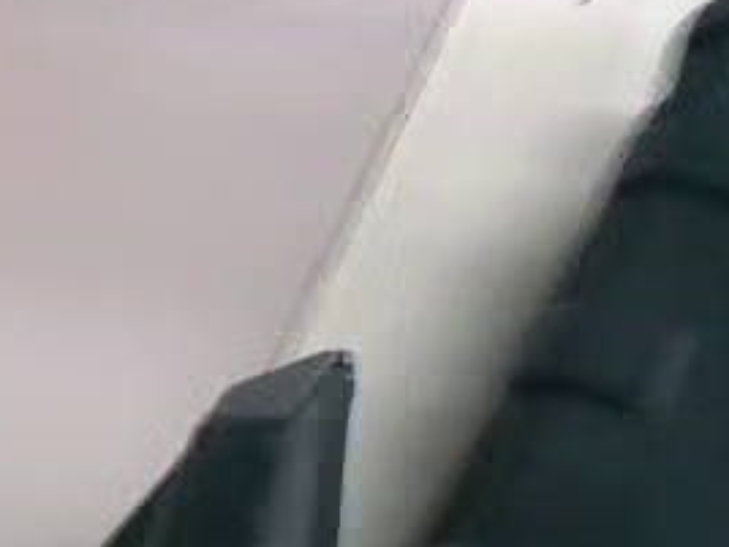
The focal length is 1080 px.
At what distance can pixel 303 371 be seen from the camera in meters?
0.088

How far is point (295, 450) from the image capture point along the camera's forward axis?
0.247 feet

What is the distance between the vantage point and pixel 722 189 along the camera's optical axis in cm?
16.4

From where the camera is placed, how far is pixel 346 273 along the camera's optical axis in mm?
209

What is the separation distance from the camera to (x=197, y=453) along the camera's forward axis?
0.248 ft

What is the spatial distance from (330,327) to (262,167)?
1.58 inches

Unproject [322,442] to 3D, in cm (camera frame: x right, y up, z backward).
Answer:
(-0.3, -1.3, -8.2)

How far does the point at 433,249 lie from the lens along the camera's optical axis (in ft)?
0.692

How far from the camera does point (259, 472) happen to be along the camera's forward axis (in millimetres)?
72

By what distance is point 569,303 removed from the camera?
0.161 m

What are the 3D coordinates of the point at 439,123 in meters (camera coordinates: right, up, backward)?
(0.017, 0.032, -0.235)

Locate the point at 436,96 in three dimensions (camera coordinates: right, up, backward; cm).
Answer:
(1.6, 3.9, -24.0)

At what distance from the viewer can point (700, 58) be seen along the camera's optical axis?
192mm
